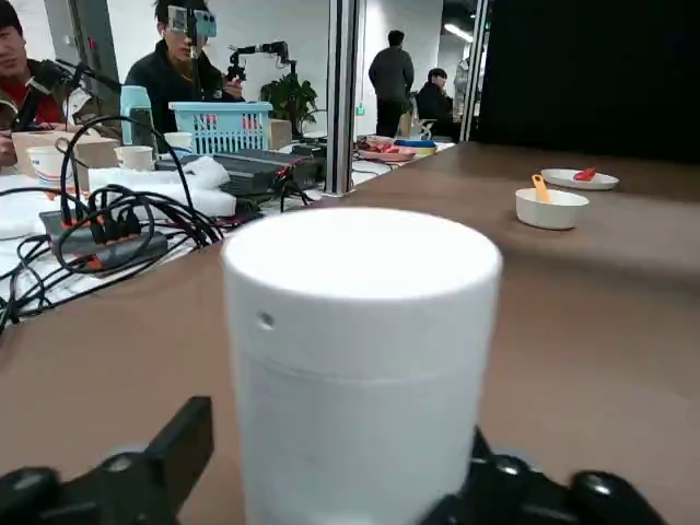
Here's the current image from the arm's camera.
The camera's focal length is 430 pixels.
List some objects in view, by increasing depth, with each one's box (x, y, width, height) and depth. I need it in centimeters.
- white bowl: [515, 188, 75, 42]; 68.7 cm
- orange spoon: [532, 174, 19, 29]; 76.7 cm
- white paper cup: [26, 145, 48, 44]; 79.6 cm
- white paper cup: [115, 145, 39, 26]; 81.5 cm
- cardboard box: [12, 130, 108, 60]; 82.7 cm
- light blue bottle: [120, 85, 38, 68]; 99.4 cm
- white plate: [541, 168, 78, 22]; 107.1 cm
- red strawberry: [574, 167, 22, 15]; 108.7 cm
- white paper cup: [164, 132, 28, 19]; 110.8 cm
- blue plastic basket: [170, 102, 102, 53]; 116.7 cm
- cardboard box: [269, 119, 23, 31]; 147.2 cm

